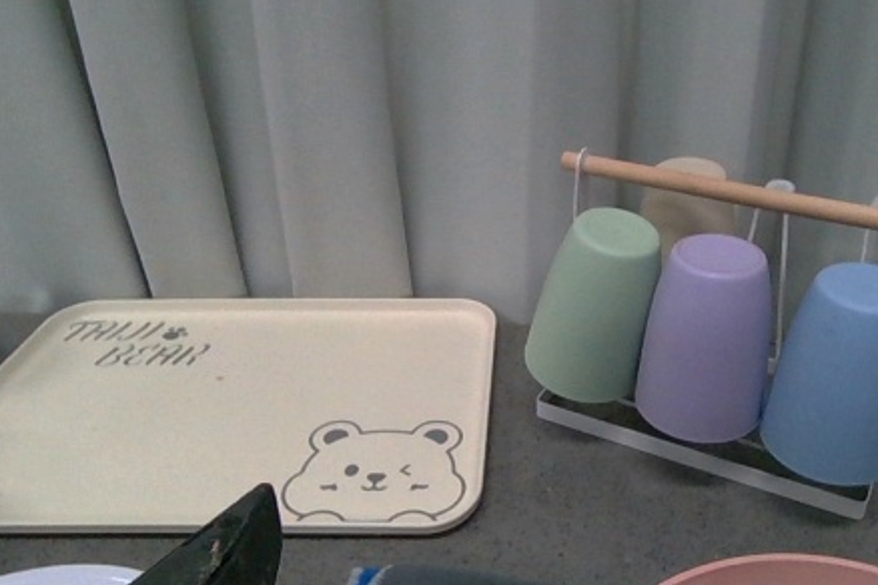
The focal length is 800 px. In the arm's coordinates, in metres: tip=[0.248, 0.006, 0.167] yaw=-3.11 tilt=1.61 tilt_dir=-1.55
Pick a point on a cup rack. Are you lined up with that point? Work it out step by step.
Cup rack: pixel (780, 201)
Going straight down, the gripper lands: below the image
Error right in the image ≈ 0.149 m
Error up in the image ≈ 0.401 m
Image right, in the arm's axes = (cos(yaw), sin(yaw)) = (cos(-3.11), sin(-3.11)) = (-1.000, -0.032)
Image up, in the arm's axes = (-sin(yaw), cos(yaw)) = (0.032, -1.000)
Move = error right × image right + error up × image up = 0.149 × (-1.000, -0.032) + 0.401 × (0.032, -1.000) = (-0.136, -0.406) m
New position = tip + move = (0.248, 0.006) + (-0.136, -0.406) = (0.112, -0.400) m
Distance to move = √((-0.136)² + (-0.406)²) = 0.428 m
Lined up (within 0.02 m)? 0.428 ≥ 0.02, so no
